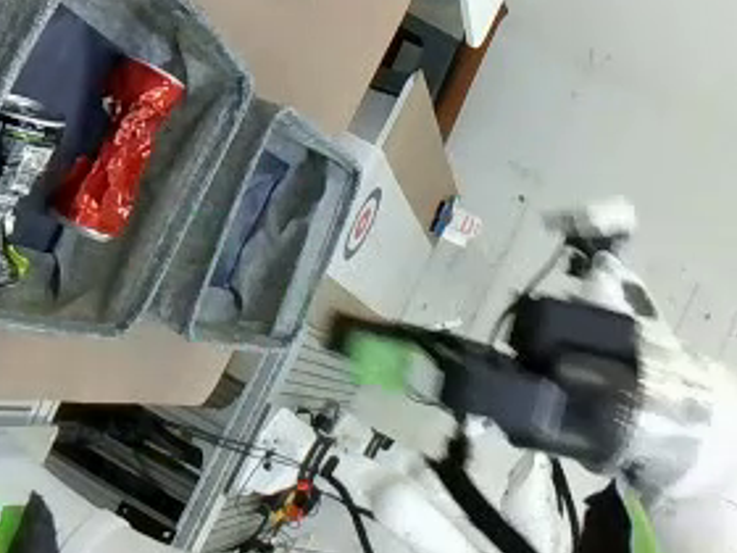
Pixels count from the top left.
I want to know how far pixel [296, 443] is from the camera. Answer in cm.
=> 208.4 cm.
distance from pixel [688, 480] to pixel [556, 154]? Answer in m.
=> 3.278 m.
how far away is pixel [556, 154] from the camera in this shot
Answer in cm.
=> 371.8 cm.
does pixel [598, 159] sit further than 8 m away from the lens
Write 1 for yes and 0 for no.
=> 0
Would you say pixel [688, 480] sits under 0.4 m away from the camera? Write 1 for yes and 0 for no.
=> 0
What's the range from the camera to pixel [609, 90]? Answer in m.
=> 3.724 m.
